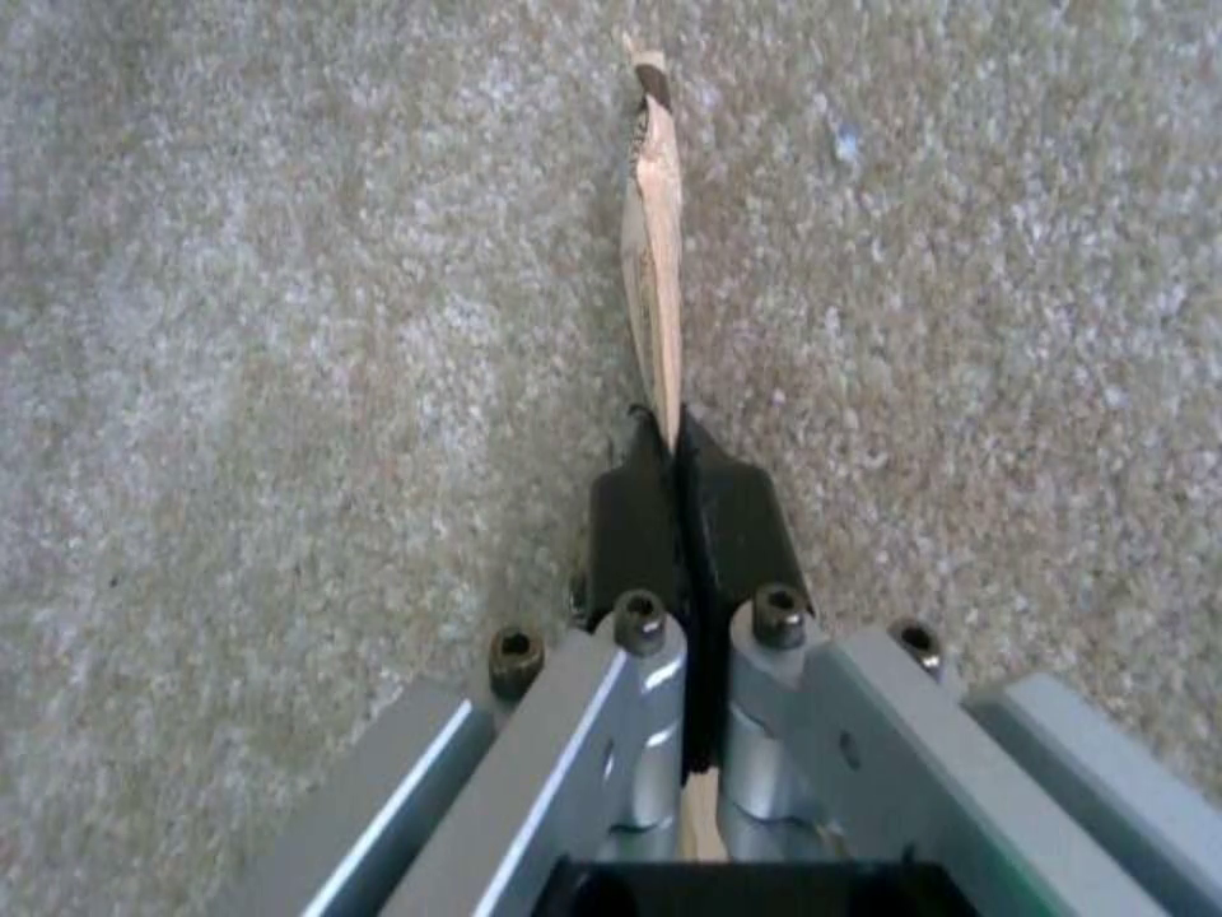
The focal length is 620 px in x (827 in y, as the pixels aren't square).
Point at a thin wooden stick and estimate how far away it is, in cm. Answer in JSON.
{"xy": [651, 242], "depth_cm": 12.1}
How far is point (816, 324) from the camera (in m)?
0.12
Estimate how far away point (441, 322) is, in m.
0.14
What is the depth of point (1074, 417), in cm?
10.8
